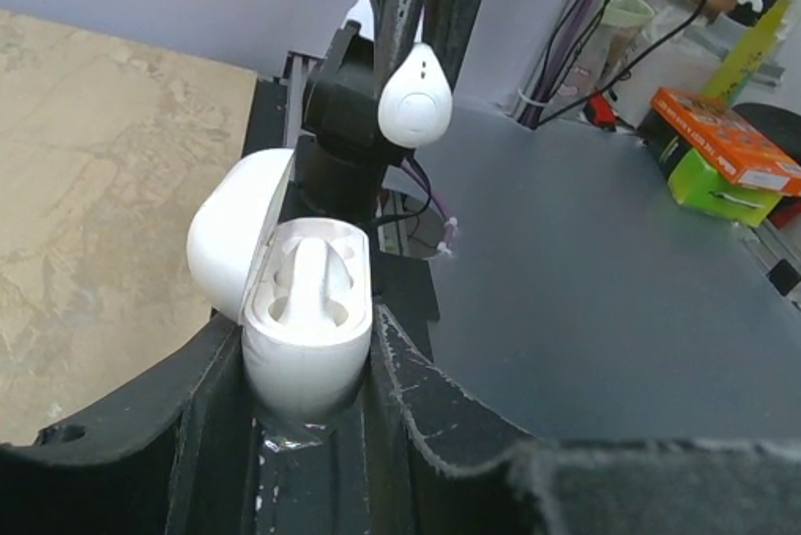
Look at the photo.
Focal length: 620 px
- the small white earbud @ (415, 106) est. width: 15 mm.
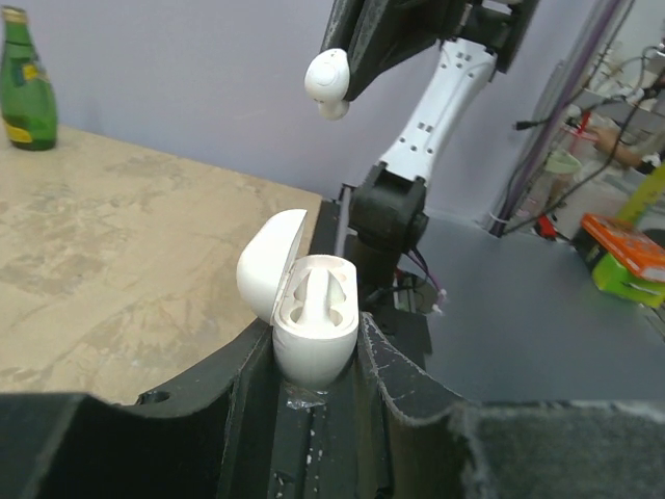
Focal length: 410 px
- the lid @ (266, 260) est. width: 14 mm.
